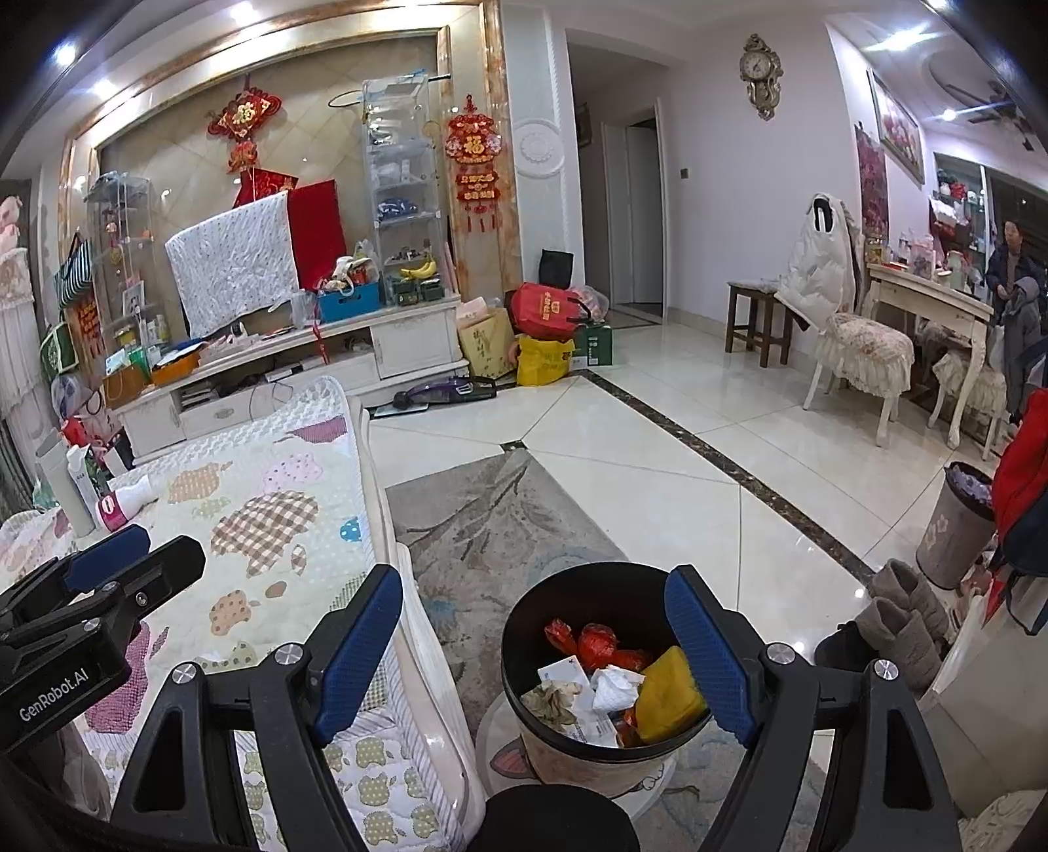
Query: On the screen, which way vertically is the yellow bag at pixel (543, 362) from the yellow sponge? Up or down?
A. down
B. up
Result: B
Query: Is the yellow bag at pixel (543, 362) wider than what fits between fingers that open to 10 cm?
A. Yes
B. No
Result: A
Query: With the yellow bag at pixel (543, 362) as the destination, does the yellow sponge travel closer to the camera or farther from the camera?
A. closer
B. farther
Result: B
